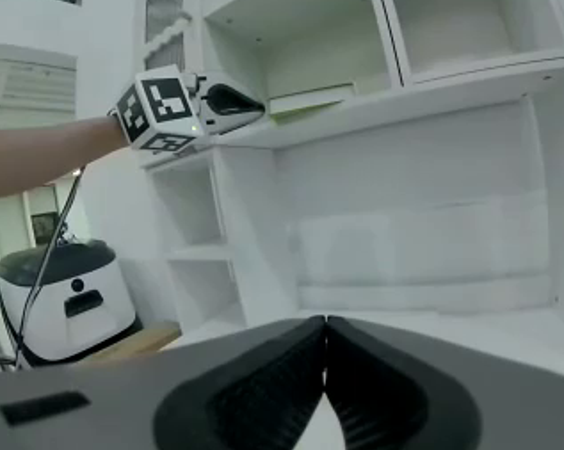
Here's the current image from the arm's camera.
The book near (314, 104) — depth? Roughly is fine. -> 0.43 meters.
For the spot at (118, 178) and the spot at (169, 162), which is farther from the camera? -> The spot at (118, 178).
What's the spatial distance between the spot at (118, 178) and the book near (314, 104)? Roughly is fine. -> 1.28 meters.
